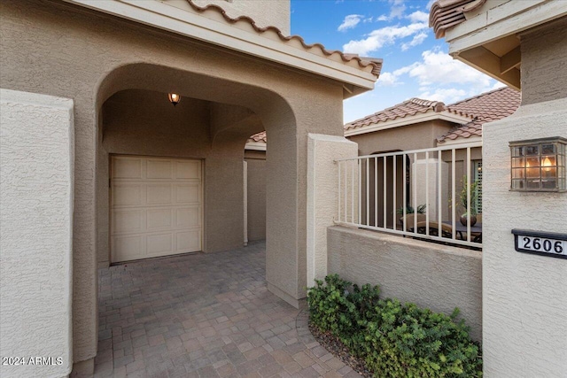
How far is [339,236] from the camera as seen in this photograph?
15.3 ft

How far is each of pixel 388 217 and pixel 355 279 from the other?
9.33 metres

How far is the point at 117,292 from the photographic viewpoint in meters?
5.72

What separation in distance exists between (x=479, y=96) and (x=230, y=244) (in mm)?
12881

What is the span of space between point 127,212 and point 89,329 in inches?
208

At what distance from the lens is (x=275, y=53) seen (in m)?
4.21

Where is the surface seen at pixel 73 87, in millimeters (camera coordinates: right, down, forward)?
(-2562, -1241, 3160)

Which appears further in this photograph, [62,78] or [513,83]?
[513,83]

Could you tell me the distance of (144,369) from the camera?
3.36 meters

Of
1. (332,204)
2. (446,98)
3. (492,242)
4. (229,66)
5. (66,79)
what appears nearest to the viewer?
(492,242)

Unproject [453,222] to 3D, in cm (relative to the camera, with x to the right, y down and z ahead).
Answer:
(206, 41, 316)

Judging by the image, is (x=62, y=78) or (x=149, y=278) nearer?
(x=62, y=78)

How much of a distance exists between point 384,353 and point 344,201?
2.68 metres

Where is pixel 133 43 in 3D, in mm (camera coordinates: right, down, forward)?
(-2038, -1972, 3521)

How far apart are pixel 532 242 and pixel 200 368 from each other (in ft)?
13.0

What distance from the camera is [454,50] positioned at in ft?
10.0

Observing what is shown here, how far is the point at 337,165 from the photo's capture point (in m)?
5.04

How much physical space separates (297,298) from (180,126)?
6400mm

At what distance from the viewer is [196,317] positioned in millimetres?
4668

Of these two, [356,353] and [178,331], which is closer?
[356,353]

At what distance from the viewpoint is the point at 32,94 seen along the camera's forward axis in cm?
293

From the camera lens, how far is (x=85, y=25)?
322 cm

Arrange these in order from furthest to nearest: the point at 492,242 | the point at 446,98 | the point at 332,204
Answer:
the point at 446,98
the point at 332,204
the point at 492,242
